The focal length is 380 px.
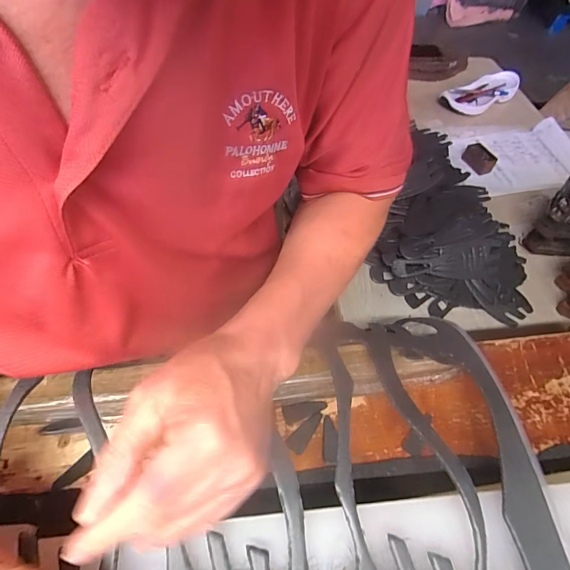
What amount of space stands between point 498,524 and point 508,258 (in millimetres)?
514

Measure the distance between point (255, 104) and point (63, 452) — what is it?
304 millimetres

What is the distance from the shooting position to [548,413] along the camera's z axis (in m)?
0.350

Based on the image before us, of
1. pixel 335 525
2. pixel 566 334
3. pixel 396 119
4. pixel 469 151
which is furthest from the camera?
pixel 469 151

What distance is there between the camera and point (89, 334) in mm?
234

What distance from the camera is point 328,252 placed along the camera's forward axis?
0.299 m

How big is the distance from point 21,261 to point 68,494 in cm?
20.0

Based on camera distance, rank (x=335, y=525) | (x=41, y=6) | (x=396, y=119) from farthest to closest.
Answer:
1. (x=396, y=119)
2. (x=335, y=525)
3. (x=41, y=6)

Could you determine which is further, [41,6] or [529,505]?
[529,505]

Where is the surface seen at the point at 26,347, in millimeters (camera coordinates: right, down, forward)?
(-164, 40, 244)

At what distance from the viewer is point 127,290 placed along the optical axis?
0.791ft

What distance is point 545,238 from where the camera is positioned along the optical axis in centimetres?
66.6

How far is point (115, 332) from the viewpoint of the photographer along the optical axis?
0.247 m

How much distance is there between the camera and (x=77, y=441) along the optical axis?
0.318 metres

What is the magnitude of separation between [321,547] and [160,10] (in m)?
0.290

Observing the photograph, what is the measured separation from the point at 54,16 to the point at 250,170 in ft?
0.381

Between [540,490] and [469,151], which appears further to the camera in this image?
[469,151]

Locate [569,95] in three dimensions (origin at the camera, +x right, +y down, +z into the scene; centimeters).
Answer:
(113.9, -76.0, 153.9)

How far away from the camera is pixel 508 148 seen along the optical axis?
91.5 cm

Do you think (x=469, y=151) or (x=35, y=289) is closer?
(x=35, y=289)

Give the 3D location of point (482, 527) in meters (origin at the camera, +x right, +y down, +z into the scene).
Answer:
(0.122, 0.150, 0.238)

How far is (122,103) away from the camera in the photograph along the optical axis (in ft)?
0.511

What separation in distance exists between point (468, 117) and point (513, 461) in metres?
0.942
